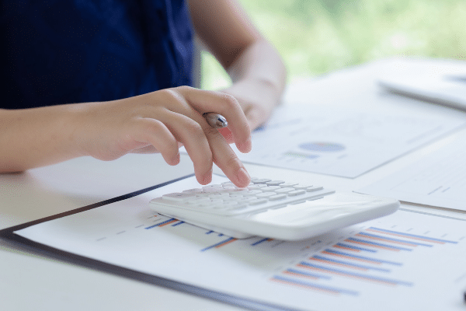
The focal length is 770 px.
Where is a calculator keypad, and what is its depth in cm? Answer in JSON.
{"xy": [241, 197], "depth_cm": 46.9}
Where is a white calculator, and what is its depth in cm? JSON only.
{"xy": [266, 207], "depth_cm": 45.0}
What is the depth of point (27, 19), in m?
0.71
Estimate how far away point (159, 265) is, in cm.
41.5
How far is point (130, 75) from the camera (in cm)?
80.4
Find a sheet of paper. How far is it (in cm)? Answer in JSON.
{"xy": [342, 138], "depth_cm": 69.0}
